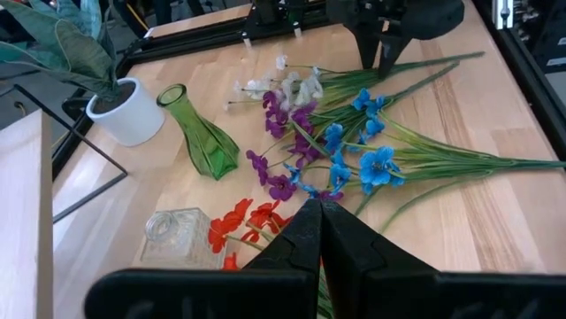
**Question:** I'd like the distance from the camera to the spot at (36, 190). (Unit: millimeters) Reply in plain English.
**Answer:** The distance from the camera to the spot at (36, 190) is 249 millimetres.

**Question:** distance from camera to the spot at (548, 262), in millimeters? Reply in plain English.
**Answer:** By my estimate, the spot at (548, 262) is 241 millimetres from the camera.

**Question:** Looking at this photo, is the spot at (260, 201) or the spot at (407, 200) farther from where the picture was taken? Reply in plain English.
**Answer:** Of the spot at (260, 201) and the spot at (407, 200), the one with the larger depth is the spot at (260, 201).

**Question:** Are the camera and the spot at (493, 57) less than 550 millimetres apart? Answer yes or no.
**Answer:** yes

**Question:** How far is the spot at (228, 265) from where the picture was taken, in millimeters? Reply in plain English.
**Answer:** By my estimate, the spot at (228, 265) is 309 millimetres from the camera.

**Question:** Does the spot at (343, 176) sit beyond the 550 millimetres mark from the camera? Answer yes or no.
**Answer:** no

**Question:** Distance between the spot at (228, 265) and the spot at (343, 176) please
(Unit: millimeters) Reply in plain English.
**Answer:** In the real scene, the spot at (228, 265) and the spot at (343, 176) are separated by 157 millimetres, point to point.

